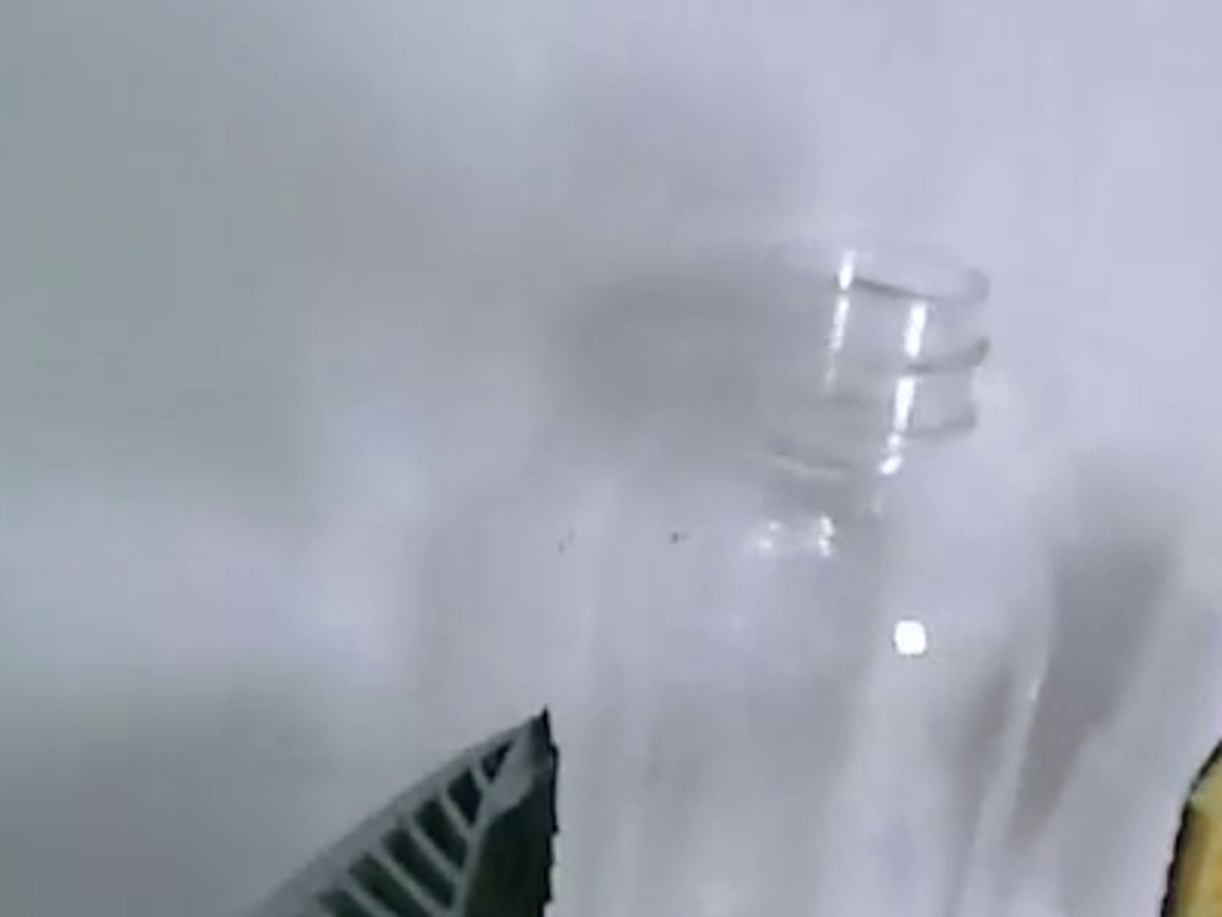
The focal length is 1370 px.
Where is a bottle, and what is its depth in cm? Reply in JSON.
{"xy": [820, 661], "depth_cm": 15.4}
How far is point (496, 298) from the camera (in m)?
0.138
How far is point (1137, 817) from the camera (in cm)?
16.3
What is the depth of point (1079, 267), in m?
0.138
